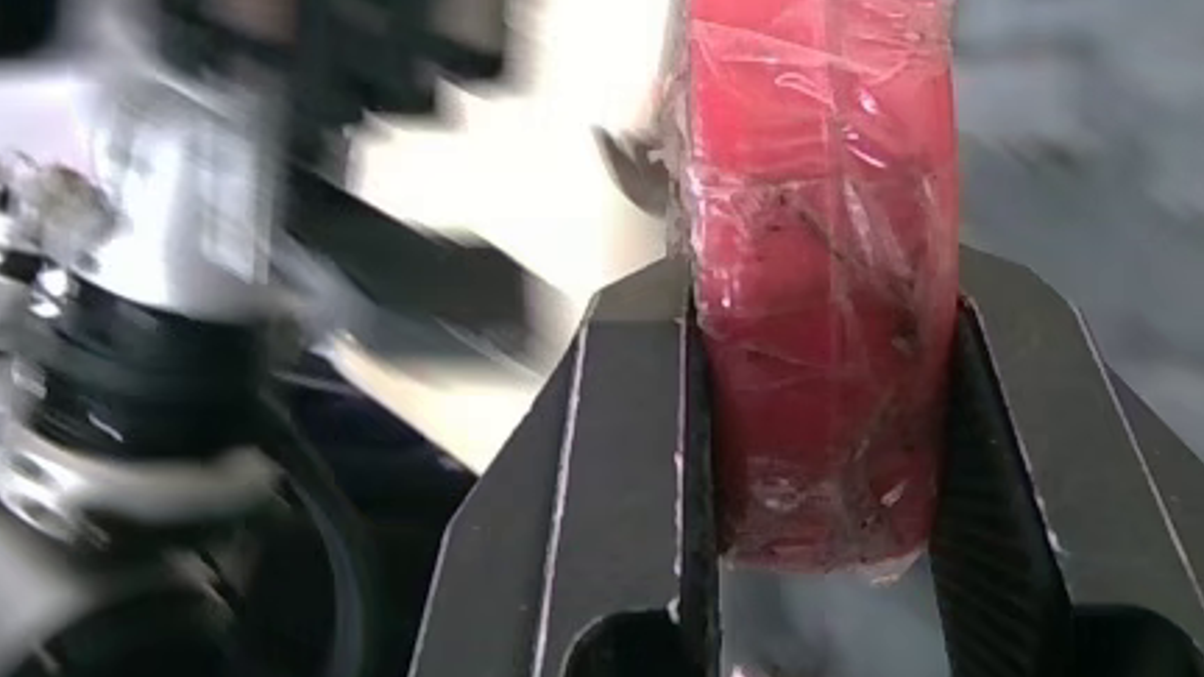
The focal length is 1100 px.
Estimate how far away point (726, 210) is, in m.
0.071
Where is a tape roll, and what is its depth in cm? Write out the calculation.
Pixel: (809, 218)
Edges: (678, 215), (957, 215)
Size in the image = 957 - 678 = 279 px
Real size ~ 1.9 cm
Distance = focal length * real size / size in the image = 1100 * 1.9 / 279 = 7.5 cm
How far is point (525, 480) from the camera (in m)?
0.065
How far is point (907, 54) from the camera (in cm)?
7.3
